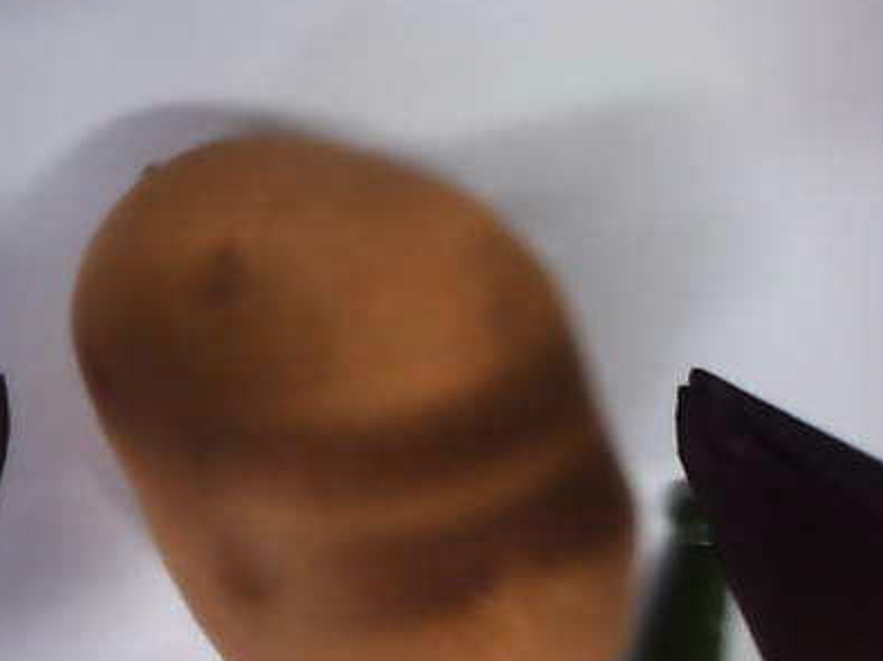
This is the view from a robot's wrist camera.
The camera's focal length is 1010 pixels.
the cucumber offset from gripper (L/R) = Right 33 millimeters.
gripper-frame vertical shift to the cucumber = Down 3 millimeters.
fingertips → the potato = 10 millimeters.
